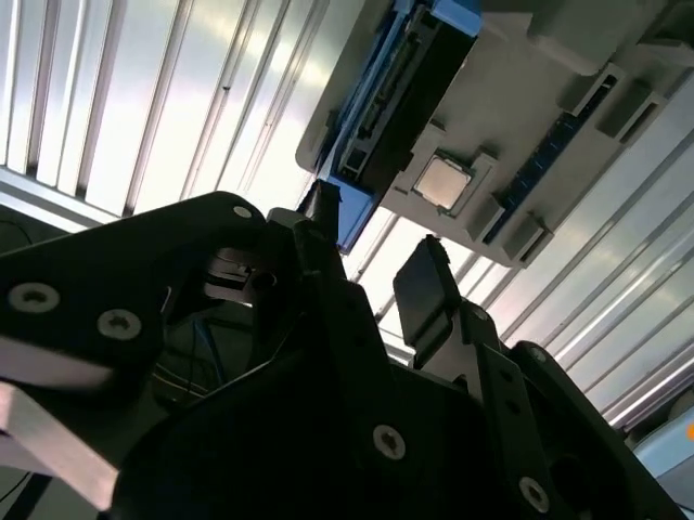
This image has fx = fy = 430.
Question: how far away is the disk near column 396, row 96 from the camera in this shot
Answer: 15.9 cm.

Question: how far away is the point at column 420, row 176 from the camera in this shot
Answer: 32.3 cm.

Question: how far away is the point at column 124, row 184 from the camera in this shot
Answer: 34.9 cm.

